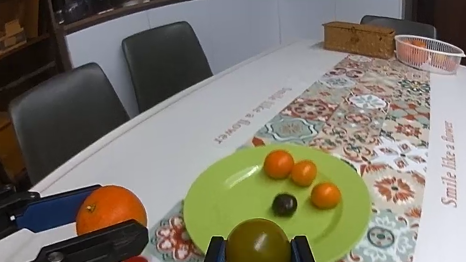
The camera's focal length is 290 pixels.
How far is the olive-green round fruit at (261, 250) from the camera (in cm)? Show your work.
True size ≈ 2.5 cm
Edges: (226, 250), (290, 250)
Size in the image = 290 − 226 = 64 px
Distance = focal length × true size / size in the image = 290 × 2.5 / 64 = 11.3 cm
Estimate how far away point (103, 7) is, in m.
1.135
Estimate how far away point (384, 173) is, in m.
0.385
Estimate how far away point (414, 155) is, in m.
0.414
